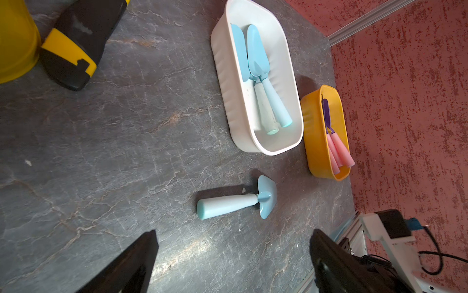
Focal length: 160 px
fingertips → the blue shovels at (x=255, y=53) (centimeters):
33
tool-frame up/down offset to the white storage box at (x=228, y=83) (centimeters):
up by 5
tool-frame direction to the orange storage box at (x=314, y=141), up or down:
down
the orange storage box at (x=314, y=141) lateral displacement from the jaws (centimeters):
right by 22
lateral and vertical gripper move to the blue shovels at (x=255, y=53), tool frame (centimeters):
right by 5; up by 9
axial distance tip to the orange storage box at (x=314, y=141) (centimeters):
33
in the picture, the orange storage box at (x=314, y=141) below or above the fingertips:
above
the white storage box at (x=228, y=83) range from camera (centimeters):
27
